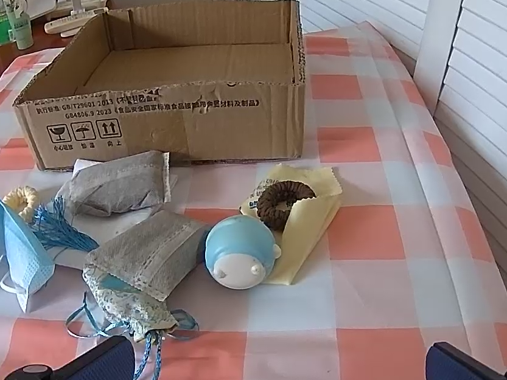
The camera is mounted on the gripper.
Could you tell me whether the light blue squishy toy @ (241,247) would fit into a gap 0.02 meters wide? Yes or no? no
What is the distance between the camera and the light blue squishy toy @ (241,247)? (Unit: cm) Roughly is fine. 28 centimeters
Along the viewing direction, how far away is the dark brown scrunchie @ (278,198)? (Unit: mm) 353 millimeters
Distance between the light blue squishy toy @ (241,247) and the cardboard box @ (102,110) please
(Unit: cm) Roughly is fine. 18 centimeters
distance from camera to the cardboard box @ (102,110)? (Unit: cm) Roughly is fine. 35 centimeters
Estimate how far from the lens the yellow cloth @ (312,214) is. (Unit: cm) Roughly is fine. 32 centimeters
